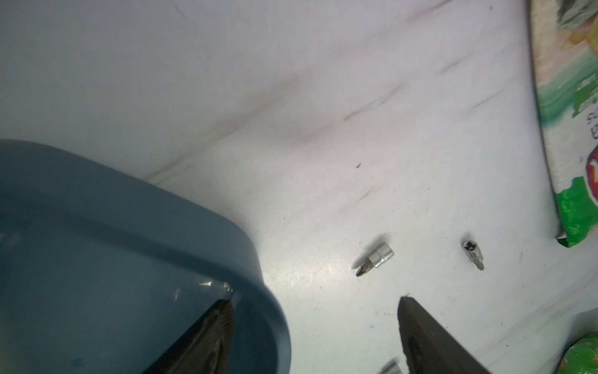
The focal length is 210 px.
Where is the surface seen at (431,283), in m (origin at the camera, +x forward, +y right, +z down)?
(0.189, 0.117, 0.083)

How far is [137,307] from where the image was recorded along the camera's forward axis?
4.62 inches

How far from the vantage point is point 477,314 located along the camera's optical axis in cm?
22.8

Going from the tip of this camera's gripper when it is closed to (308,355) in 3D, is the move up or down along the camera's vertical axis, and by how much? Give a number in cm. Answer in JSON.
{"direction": "down", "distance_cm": 7.9}

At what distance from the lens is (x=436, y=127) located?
0.14 metres

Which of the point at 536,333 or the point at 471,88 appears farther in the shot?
the point at 536,333

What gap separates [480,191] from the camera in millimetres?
173

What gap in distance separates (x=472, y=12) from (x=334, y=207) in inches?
5.39

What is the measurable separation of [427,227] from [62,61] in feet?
0.75

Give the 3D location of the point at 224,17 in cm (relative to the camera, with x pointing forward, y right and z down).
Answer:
(9.5, -3.6, -7.2)

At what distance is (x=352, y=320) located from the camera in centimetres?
17.3

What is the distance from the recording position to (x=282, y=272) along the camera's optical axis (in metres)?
0.14

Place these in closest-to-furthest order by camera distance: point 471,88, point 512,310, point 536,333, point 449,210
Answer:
1. point 471,88
2. point 449,210
3. point 512,310
4. point 536,333

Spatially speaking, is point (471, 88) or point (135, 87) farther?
point (471, 88)

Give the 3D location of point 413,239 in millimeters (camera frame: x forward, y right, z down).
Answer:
(167, 88, 40)

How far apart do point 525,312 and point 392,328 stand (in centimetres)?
20.8

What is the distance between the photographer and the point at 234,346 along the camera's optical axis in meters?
0.14

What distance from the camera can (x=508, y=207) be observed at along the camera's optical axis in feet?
0.62

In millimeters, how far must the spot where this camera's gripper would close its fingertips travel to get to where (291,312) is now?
68

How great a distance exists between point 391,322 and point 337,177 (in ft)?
0.47

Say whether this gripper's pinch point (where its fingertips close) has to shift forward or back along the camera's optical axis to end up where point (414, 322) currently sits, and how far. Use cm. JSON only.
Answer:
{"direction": "back", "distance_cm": 1.7}

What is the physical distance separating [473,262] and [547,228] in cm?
9.8

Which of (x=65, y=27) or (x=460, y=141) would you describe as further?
(x=460, y=141)

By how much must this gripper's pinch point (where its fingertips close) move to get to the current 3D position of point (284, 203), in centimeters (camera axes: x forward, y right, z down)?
(3.4, -1.2, -4.1)

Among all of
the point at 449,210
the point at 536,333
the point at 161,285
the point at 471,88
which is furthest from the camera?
the point at 536,333

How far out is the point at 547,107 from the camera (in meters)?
0.15

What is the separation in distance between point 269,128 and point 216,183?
4.1 centimetres
